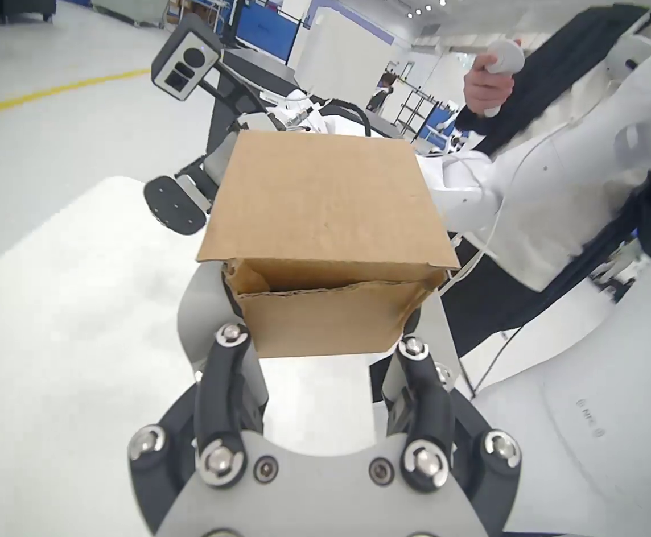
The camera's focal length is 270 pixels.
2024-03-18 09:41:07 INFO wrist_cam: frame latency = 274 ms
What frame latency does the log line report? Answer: The log line reports a frame latency of 274 ms.
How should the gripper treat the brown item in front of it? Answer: Grip it gently to avoid crushing it.
what depth is the point at (54, 318) at
Report lengths in centimetres. Answer: That's 33.2 cm.
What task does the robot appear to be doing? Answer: Gripping or handling a cardboard box.
Please tell me the depth of the spot at (326, 403) as seen from the camera. Report lengths in centimetres. Answer: About 41.5 cm.
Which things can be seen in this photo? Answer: A cardboard box, a robot gripper, white robotic arms, a person's hand holding a white device, and a yellow line on the floor.
